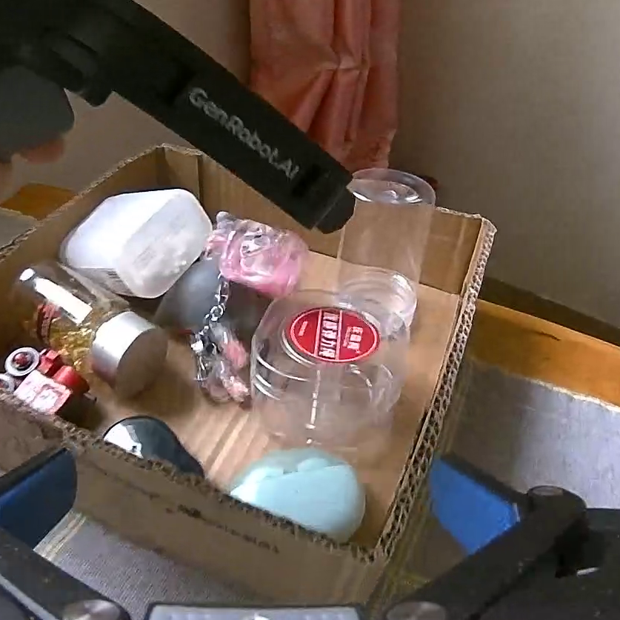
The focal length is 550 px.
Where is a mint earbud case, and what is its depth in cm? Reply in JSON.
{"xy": [300, 490], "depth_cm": 21.1}
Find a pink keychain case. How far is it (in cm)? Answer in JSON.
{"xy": [255, 256], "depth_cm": 28.7}
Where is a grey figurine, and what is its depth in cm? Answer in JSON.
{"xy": [192, 293], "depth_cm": 29.8}
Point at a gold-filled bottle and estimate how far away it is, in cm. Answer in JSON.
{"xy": [96, 330], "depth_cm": 27.3}
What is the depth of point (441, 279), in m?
0.36
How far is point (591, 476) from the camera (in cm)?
26.6
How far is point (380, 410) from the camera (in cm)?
24.8
